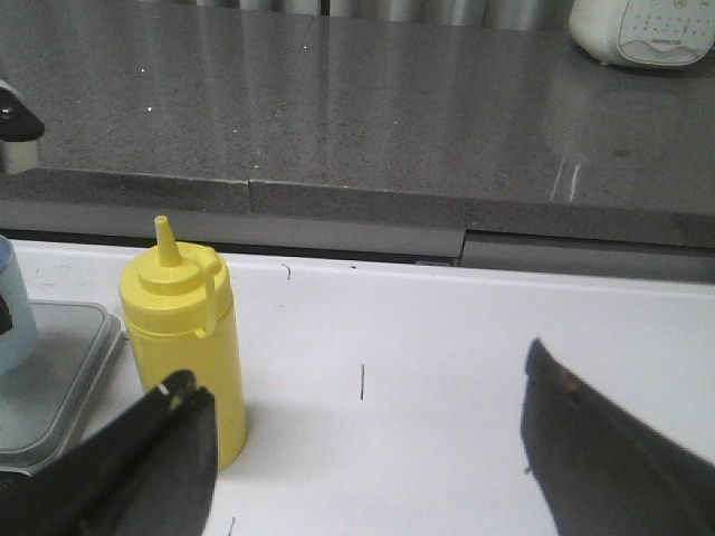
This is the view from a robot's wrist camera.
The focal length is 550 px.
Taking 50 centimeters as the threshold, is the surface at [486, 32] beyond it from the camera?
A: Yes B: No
A
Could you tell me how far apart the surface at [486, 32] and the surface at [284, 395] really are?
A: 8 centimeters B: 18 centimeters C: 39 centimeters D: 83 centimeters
D
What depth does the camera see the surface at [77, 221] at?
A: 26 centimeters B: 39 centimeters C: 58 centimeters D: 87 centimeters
C
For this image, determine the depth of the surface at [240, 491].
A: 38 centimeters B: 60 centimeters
A
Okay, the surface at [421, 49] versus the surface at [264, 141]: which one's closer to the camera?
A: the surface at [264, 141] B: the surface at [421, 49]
A
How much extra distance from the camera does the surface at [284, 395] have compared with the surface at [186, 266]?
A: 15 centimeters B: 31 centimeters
A
